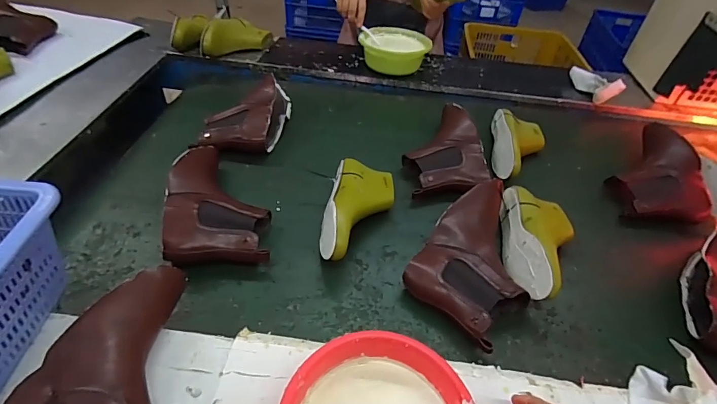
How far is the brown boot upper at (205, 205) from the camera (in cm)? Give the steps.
Edge pixels: (211, 145), (211, 261)
Real size ≈ 19.5 cm
Size in the image = 261 - 145 = 116 px
Focal length ≈ 390 px
Depth = focal length · real size / size in the image = 390 · 19.5 / 116 = 65.6 cm
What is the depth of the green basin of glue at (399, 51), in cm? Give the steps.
Edge pixels: (360, 44), (432, 44)
Real size ≈ 19.6 cm
Size in the image = 432 - 360 = 72 px
Depth = focal length · real size / size in the image = 390 · 19.6 / 72 = 106.2 cm
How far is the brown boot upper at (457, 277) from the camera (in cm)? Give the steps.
Edge pixels: (502, 181), (419, 299)
Real size ≈ 22.4 cm
Size in the image = √((502 - 419)² + (299 - 181)²) = 144 px
Depth = focal length · real size / size in the image = 390 · 22.4 / 144 = 60.7 cm
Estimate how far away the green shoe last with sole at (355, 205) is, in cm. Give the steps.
Edge pixels: (358, 160), (325, 260)
Real size ≈ 17.8 cm
Size in the image = √((358 - 325)² + (260 - 160)²) = 105 px
Depth = focal length · real size / size in the image = 390 · 17.8 / 105 = 66.1 cm
